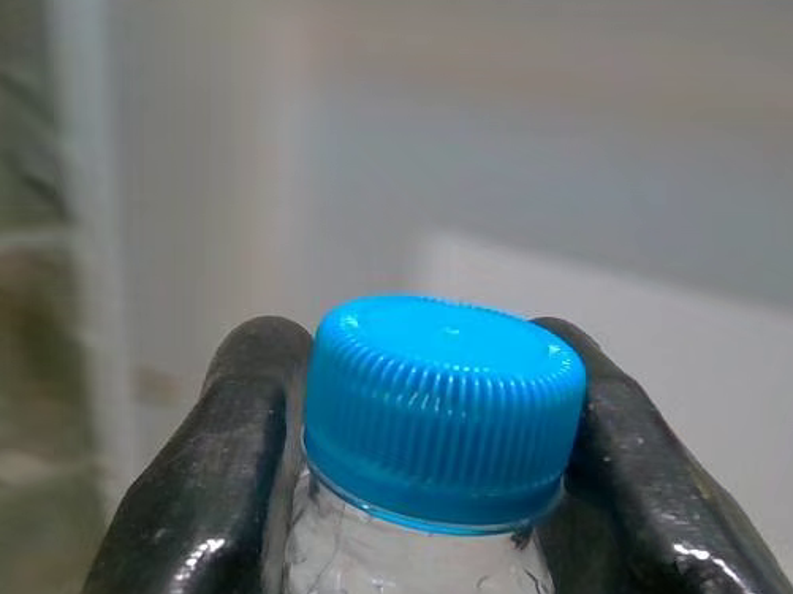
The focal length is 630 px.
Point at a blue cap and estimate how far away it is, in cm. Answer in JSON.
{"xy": [443, 404], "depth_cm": 6.0}
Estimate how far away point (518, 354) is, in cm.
6.7
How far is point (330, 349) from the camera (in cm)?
6.7
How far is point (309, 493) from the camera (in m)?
0.071
